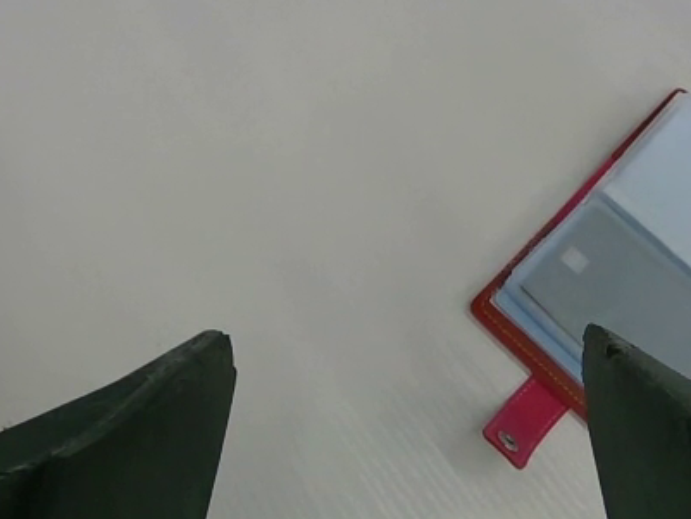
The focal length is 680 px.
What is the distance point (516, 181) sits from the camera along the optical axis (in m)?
0.32

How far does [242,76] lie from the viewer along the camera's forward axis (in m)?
0.34

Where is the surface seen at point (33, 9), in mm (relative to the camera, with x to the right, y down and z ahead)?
(-159, -128, 357)

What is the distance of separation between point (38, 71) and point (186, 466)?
288 millimetres

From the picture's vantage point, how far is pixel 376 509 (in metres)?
0.28

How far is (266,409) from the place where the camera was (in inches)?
11.54

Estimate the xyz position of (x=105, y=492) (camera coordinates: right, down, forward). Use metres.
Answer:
(-0.031, 0.031, 0.091)

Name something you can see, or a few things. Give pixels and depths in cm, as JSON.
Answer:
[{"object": "grey card", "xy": [624, 297], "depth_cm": 28.5}]

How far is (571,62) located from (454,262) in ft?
0.40

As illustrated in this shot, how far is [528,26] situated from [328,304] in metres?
0.17

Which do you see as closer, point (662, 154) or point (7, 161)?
point (662, 154)

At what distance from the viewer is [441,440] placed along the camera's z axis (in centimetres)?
28.5

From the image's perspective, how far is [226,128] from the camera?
33.1 cm

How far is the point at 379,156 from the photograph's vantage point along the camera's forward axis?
323 mm

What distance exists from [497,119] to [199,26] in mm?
158

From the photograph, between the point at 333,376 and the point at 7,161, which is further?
the point at 7,161

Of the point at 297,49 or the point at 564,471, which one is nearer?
the point at 564,471

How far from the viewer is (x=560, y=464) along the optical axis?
0.28 m
